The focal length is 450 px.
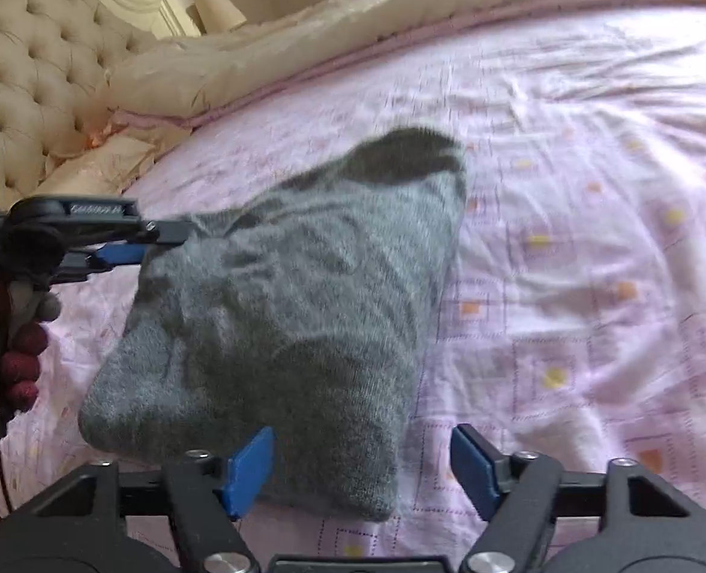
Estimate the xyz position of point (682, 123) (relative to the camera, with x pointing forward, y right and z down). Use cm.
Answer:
(22.8, 22.0, -11.8)

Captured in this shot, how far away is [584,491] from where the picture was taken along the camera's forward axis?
0.078 metres

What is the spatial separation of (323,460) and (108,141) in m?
0.928

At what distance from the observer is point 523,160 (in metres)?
0.273

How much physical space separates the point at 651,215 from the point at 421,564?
21.7 cm

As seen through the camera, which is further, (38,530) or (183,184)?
(183,184)

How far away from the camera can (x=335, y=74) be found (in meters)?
0.644

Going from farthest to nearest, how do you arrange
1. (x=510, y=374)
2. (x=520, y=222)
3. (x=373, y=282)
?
(x=520, y=222), (x=373, y=282), (x=510, y=374)

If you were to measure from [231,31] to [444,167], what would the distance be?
1125 millimetres

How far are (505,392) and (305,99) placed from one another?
524 millimetres

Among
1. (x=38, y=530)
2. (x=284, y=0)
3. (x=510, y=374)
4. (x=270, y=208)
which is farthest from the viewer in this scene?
(x=284, y=0)

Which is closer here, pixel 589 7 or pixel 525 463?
pixel 525 463

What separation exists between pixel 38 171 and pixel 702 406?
4.217ft

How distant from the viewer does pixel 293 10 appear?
211.3 centimetres

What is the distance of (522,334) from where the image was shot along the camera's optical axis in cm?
18.6

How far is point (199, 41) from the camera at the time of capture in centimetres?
100.4

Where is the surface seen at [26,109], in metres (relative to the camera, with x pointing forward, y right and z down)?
(0.892, -0.869, -0.499)

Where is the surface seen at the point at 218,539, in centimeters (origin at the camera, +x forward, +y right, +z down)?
(5.9, -2.1, 3.9)

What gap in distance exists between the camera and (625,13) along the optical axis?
1.450 feet

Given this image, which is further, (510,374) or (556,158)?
(556,158)

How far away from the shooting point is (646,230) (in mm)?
190

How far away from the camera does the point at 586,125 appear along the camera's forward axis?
0.904 feet

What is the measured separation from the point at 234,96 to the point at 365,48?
0.826 ft
